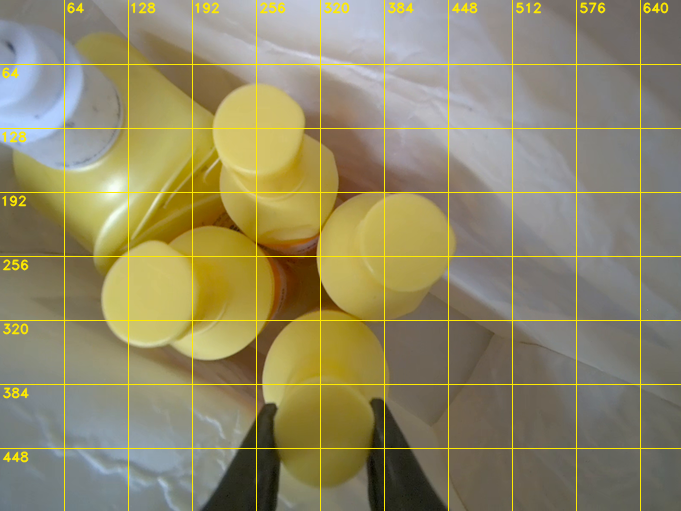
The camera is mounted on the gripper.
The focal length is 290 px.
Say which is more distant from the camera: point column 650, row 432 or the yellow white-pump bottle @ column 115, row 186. point column 650, row 432
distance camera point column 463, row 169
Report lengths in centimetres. 11.6 centimeters
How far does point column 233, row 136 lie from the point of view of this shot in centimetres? 8.3 centimeters
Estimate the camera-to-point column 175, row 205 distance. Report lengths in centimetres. 11.5 centimeters
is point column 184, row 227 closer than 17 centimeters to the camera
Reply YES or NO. YES
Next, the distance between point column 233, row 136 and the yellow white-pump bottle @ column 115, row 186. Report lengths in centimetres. 5.5 centimeters
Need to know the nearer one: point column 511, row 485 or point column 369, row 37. point column 369, row 37
